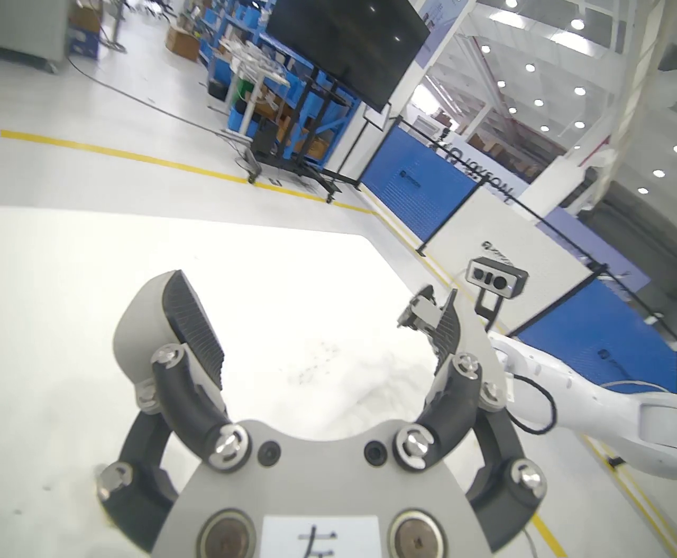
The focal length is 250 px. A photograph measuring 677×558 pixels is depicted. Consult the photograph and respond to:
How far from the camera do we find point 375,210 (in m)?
3.465

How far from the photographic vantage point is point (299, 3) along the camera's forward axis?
1561mm

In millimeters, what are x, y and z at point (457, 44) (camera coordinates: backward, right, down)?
(-4460, 2431, -4454)

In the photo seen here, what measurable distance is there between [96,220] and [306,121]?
312.1cm

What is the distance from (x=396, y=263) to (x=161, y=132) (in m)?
2.490

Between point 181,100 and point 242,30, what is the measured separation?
6.642 feet

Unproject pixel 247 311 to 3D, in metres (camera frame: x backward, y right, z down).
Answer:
(-0.390, -0.126, 0.050)

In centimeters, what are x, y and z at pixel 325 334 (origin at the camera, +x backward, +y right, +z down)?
(-44.8, -0.6, 9.7)

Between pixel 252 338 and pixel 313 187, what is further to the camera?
pixel 313 187

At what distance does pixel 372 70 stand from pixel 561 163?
184.91 inches

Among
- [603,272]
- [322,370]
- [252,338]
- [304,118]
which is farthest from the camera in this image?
[304,118]

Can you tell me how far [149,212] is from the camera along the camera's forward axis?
4.633ft

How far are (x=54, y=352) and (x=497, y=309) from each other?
1.681ft

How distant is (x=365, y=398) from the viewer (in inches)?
15.88

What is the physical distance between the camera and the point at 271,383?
1.095ft

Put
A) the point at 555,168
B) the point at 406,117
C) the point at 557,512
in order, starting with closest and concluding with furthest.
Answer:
the point at 557,512
the point at 406,117
the point at 555,168

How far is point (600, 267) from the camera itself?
2010 mm

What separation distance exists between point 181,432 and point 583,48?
19.671 feet

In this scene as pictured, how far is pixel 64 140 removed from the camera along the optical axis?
1420 mm

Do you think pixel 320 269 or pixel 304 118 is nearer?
pixel 320 269

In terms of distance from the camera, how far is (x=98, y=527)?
0.173 meters

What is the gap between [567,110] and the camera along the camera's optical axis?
4.356 meters

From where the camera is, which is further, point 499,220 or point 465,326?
point 499,220
